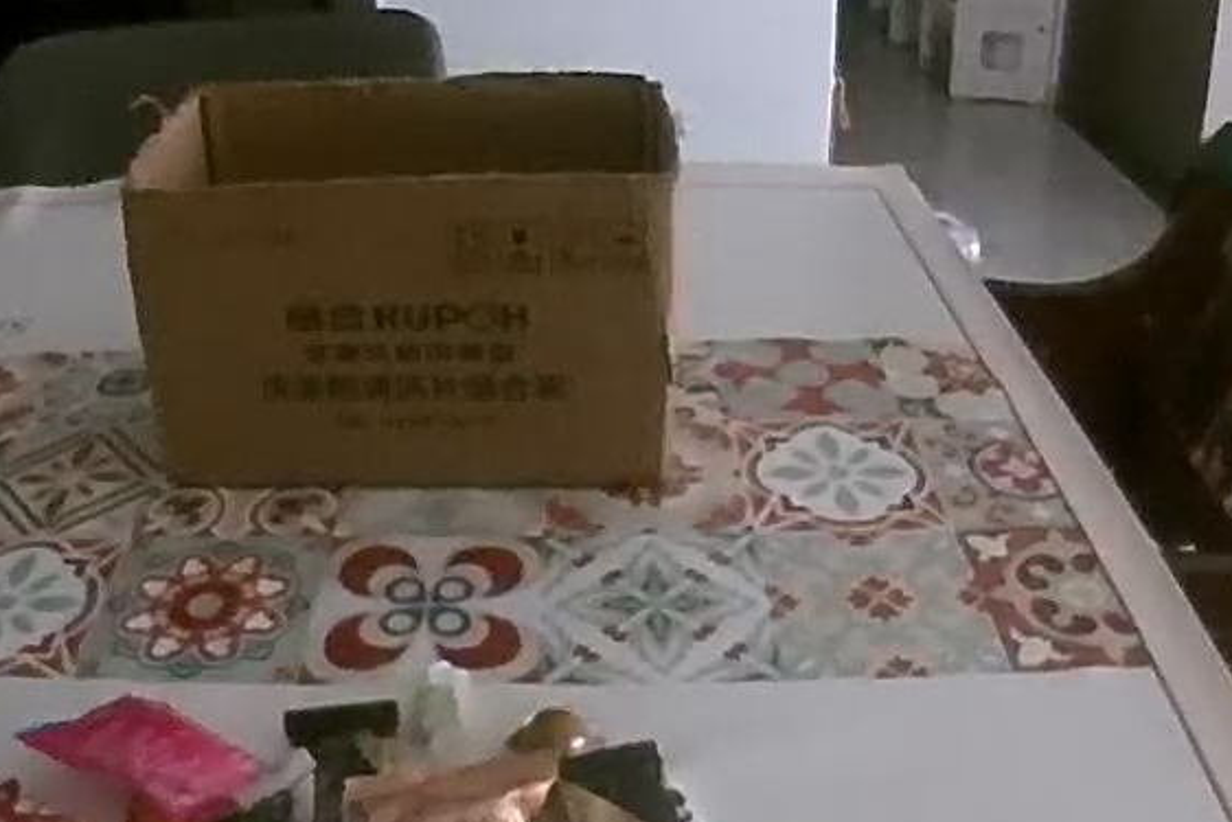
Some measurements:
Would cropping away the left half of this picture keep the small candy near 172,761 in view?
no
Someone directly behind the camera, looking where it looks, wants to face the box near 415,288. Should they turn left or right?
left
